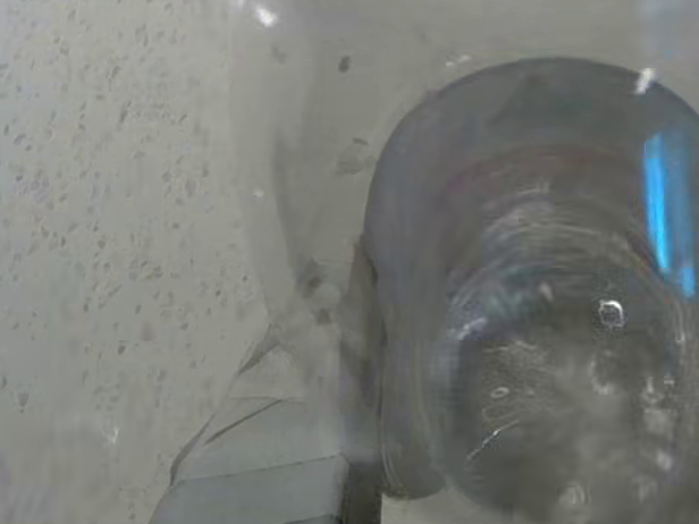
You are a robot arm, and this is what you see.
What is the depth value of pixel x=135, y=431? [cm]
Approximately 22.3 cm.
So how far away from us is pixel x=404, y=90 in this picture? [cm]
Approximately 22.5 cm.
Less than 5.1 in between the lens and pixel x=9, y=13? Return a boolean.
False
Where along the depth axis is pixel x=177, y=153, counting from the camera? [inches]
Approximately 9.5 in.
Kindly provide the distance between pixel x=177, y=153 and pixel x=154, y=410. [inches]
Approximately 3.1 in.
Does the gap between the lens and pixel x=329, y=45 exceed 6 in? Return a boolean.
True
